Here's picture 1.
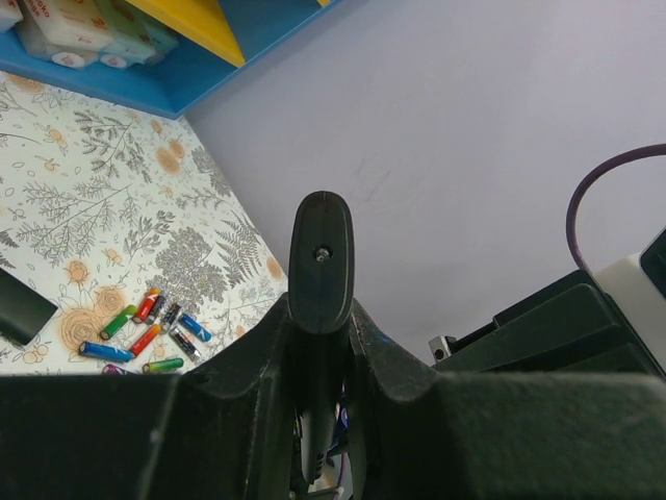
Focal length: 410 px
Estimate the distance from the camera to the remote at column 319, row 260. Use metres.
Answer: 0.089 metres.
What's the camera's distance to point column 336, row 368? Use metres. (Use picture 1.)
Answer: 0.094 metres.
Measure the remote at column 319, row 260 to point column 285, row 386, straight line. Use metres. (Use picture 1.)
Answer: 0.027 metres.
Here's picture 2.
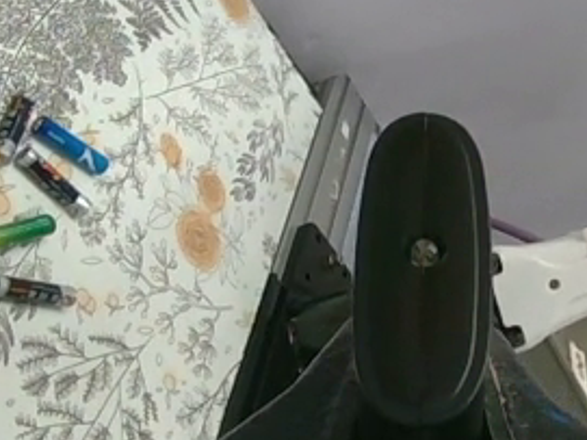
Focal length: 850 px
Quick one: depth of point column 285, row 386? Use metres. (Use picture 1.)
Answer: 0.084 metres.
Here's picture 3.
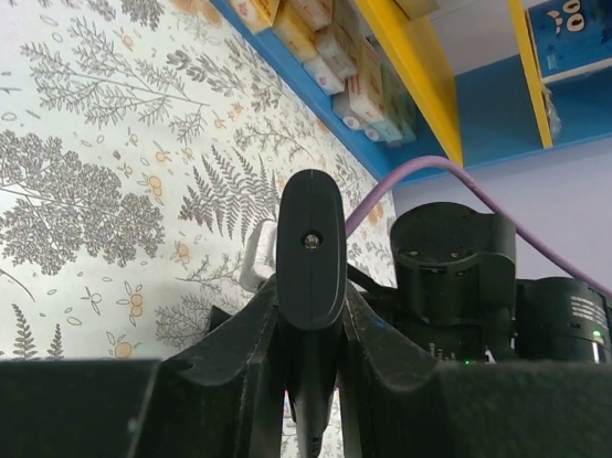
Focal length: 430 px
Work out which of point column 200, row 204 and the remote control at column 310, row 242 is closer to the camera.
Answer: The remote control at column 310, row 242.
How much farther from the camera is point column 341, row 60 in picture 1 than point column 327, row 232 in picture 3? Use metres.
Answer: 0.520 metres.
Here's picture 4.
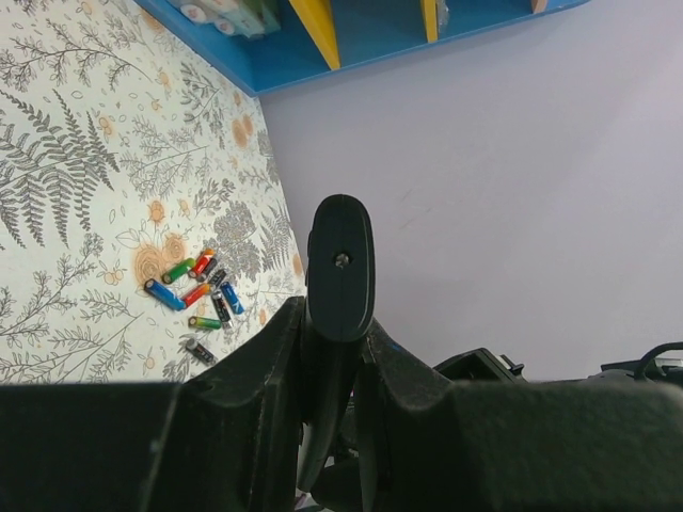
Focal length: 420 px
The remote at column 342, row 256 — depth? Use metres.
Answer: 0.091 metres.
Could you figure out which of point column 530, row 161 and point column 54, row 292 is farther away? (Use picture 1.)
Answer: Point column 530, row 161.
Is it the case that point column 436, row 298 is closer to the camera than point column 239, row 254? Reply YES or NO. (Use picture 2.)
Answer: YES.
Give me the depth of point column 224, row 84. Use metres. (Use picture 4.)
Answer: 0.548 metres.
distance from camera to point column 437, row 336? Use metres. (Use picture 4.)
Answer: 0.781 metres.
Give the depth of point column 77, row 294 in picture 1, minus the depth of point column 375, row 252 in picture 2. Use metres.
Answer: 0.260 metres.
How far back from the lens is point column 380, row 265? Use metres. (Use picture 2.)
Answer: 0.087 metres.
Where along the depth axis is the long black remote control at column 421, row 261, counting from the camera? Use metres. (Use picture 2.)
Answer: 0.086 metres.
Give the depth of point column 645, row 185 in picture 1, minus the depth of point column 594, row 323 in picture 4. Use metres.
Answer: -0.110 metres.
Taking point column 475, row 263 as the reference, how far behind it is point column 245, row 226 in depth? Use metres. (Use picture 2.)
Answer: 0.492 metres.
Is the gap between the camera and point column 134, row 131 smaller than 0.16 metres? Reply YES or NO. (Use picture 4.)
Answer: NO.
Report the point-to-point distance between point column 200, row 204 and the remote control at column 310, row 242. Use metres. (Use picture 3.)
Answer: 0.315 metres.
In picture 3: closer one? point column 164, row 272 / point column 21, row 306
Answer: Point column 21, row 306.
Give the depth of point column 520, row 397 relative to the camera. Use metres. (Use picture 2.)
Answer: 0.099 metres.
